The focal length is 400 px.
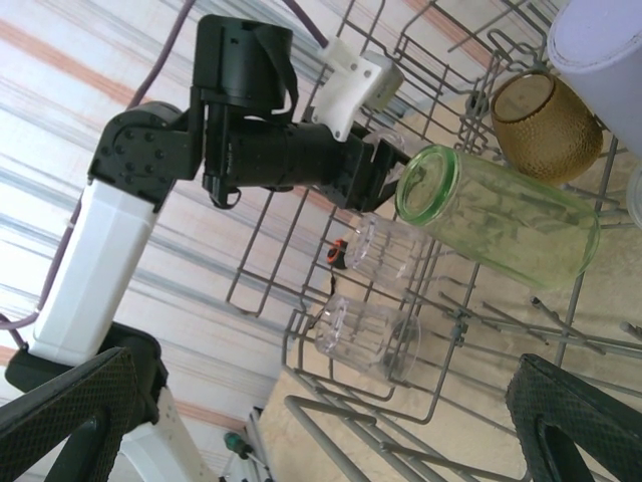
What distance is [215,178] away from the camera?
1.030ft

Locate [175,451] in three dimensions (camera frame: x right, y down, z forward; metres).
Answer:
(-0.128, 0.190, 0.350)

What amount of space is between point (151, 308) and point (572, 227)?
2.407 feet

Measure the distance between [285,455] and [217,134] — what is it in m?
0.563

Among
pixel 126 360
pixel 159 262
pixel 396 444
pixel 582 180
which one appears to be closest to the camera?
pixel 126 360

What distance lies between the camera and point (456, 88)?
2.315 feet

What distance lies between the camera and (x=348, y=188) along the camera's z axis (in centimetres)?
34.9

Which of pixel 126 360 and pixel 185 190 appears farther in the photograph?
pixel 185 190

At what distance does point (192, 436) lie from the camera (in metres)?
0.833

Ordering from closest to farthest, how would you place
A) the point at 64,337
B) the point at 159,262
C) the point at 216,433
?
the point at 64,337, the point at 159,262, the point at 216,433

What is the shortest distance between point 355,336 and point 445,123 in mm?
430

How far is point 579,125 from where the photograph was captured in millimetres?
302

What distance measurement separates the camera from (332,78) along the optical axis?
1.145 ft

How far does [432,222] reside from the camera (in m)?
0.273

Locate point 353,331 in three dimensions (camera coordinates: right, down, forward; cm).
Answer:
(3.6, 9.7, 41.2)

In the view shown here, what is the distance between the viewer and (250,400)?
868 mm

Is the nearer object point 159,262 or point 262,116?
point 262,116

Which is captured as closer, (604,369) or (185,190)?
(604,369)

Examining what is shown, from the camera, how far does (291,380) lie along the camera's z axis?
76.1 centimetres

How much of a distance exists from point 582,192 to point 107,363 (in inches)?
15.87

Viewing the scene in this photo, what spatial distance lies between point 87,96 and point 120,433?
790mm

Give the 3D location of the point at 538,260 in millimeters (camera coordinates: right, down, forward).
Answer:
(164, 16, 293)

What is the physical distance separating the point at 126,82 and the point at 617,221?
78.3cm
